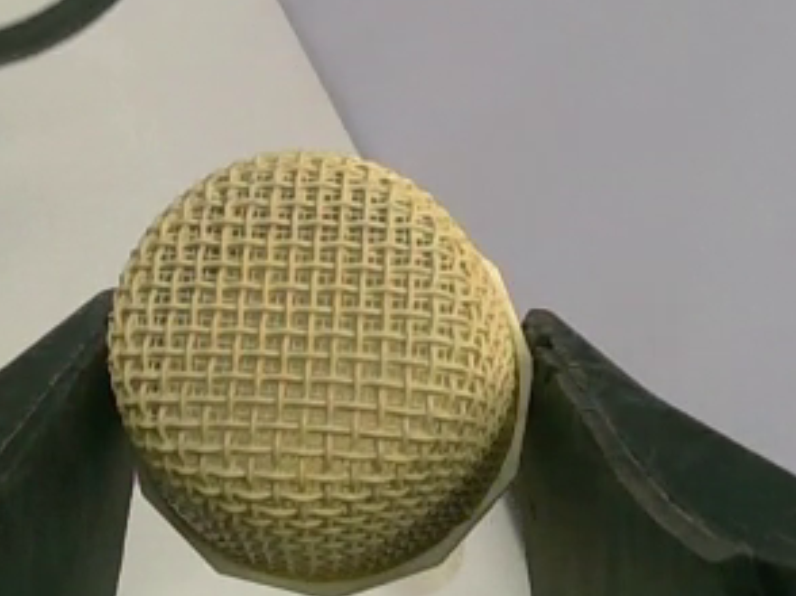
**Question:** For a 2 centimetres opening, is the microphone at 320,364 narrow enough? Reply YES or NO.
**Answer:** NO

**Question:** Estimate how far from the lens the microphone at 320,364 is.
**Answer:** I'd say 11.2 centimetres.

